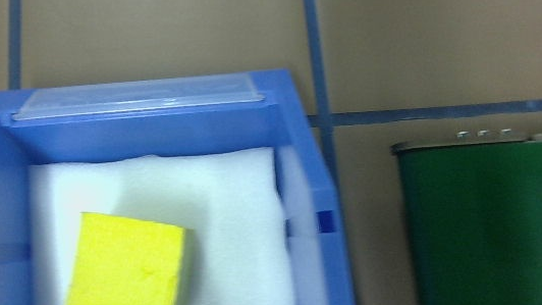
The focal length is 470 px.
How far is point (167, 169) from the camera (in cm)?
32.7
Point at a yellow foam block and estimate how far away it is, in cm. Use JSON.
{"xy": [130, 260], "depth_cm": 25.7}
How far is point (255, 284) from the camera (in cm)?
31.3
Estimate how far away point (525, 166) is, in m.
0.293
